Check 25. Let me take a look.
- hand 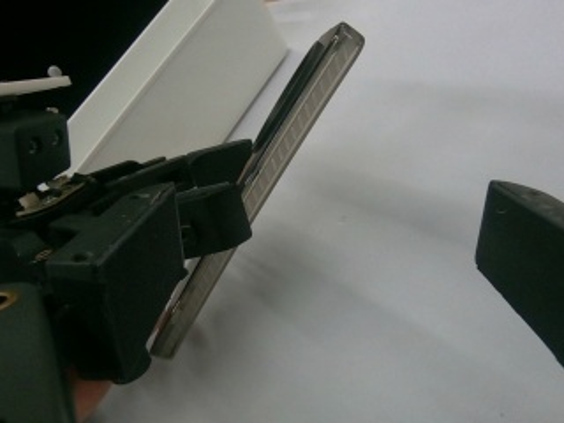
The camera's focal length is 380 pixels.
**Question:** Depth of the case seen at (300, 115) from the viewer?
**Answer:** Roughly 0.15 metres.

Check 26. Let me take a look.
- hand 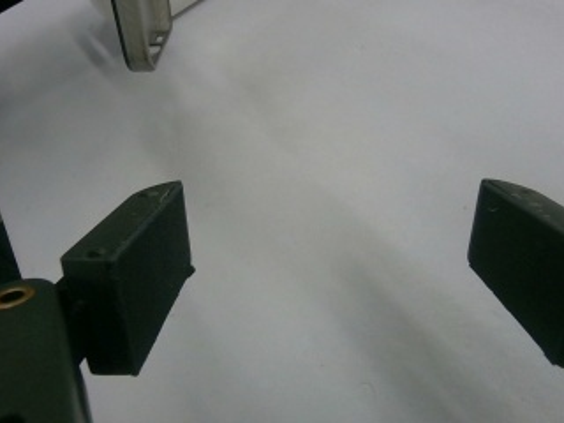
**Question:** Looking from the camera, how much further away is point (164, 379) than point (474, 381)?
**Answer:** Roughly 0.03 metres.

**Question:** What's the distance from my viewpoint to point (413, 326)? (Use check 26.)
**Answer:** Roughly 0.15 metres.

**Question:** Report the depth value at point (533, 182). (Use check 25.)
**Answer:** Roughly 0.20 metres.

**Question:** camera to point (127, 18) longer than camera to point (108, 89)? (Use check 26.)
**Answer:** No.

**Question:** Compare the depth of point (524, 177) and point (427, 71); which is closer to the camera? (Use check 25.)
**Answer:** Point (524, 177).

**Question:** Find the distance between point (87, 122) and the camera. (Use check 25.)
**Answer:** Roughly 0.37 metres.

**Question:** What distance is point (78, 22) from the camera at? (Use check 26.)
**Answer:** Roughly 0.40 metres.

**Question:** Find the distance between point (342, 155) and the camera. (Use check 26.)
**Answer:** Roughly 0.20 metres.

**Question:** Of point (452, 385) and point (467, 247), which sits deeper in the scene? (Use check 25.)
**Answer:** Point (467, 247).

